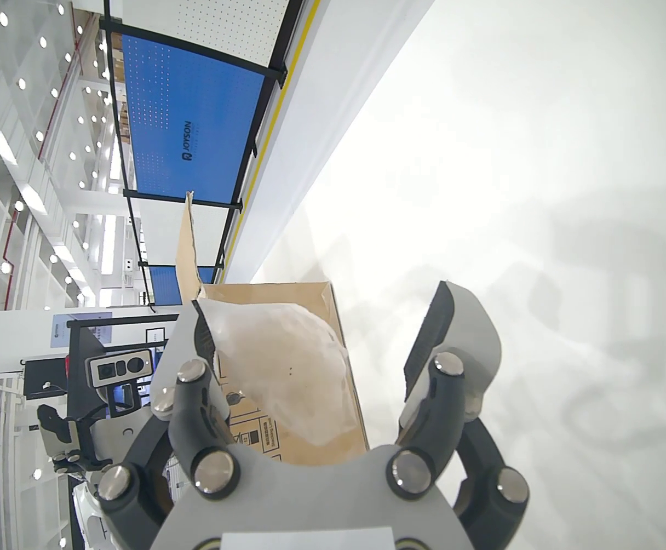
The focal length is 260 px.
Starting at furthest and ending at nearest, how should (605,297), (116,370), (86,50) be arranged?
(86,50)
(116,370)
(605,297)

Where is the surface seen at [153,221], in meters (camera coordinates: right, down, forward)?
(-1.588, -0.455, 2.245)

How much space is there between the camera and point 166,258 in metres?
2.661

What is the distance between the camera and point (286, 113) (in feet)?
5.147

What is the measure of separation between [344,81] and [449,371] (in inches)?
53.66

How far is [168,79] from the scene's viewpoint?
4.682 ft

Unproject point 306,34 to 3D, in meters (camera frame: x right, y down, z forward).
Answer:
(-0.139, -1.279, 1.341)

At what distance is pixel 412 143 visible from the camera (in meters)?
0.229

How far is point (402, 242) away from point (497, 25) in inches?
6.51

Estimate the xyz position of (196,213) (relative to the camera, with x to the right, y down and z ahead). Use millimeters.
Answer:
(-1204, -523, 2276)

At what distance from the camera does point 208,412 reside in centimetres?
7.3

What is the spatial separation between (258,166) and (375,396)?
1964mm

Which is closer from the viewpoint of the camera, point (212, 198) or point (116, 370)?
point (116, 370)

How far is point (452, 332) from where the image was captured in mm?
85

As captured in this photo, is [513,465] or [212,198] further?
[212,198]

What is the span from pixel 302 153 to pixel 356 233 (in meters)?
1.303

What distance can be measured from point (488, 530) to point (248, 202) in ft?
7.521

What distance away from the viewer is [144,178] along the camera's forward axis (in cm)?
189.7

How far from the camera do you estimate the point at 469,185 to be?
7.31 inches

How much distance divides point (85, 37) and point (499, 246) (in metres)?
8.123

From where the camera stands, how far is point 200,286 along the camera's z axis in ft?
0.904

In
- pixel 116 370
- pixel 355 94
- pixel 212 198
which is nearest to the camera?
pixel 116 370

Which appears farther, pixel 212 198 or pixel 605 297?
pixel 212 198
